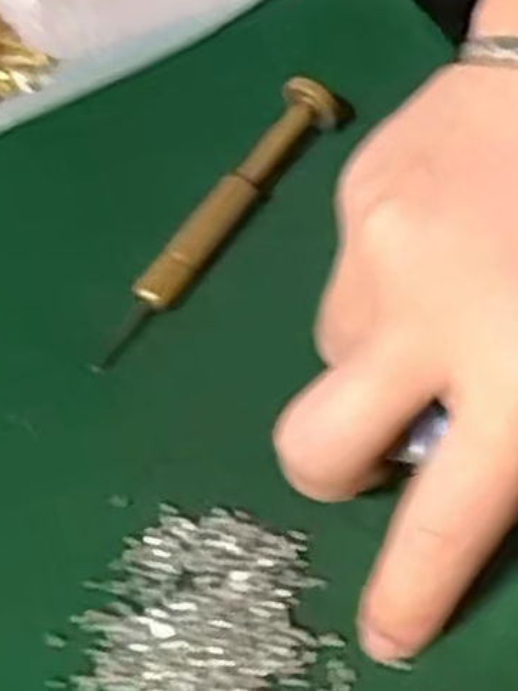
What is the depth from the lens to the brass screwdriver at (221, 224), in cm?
28.2
